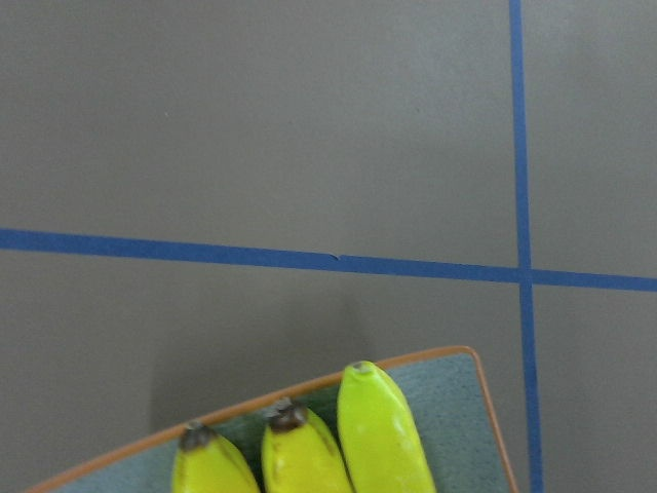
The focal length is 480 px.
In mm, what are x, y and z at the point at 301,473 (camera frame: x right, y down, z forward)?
(-11, 92, 195)

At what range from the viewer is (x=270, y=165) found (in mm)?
286

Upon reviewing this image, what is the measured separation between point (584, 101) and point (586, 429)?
0.24 meters

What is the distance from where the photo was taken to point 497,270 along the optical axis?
0.32 m

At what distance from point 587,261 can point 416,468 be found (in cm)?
22.2

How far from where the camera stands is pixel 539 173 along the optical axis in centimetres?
34.2

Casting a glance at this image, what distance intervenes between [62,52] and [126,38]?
3.5 cm

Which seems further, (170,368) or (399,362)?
(170,368)

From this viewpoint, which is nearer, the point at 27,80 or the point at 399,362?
the point at 399,362

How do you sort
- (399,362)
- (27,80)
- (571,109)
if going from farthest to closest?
(571,109) → (27,80) → (399,362)

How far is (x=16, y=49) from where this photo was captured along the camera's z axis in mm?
254

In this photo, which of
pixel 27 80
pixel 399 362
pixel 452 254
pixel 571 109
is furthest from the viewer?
pixel 571 109

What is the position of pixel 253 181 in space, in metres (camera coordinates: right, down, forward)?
(-0.045, -0.040, 0.281)

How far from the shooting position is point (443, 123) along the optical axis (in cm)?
32.5

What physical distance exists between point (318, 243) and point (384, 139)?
83 millimetres

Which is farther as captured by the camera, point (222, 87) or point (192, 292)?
point (222, 87)

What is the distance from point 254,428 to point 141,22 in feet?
0.76

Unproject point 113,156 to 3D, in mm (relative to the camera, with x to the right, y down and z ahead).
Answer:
(-118, -50, 261)

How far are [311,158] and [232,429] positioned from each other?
0.16 metres

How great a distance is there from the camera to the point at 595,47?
0.38m

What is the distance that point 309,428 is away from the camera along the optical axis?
19.9 centimetres

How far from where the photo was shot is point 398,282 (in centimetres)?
29.9

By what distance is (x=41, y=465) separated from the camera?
0.23 m
